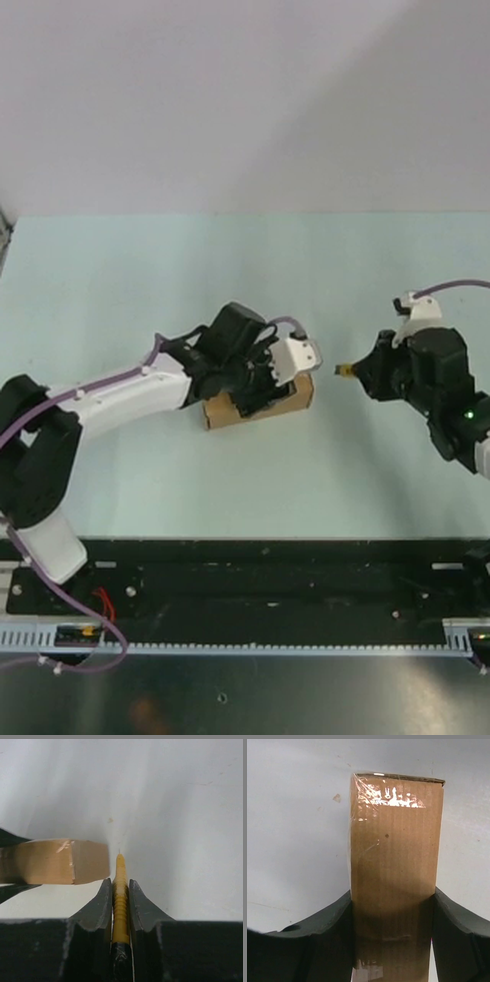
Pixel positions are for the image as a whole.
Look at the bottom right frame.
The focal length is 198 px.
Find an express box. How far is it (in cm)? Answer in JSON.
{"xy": [394, 866], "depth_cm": 11.1}
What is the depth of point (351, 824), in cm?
10.7
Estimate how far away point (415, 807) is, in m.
0.11
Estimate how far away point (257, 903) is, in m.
0.24
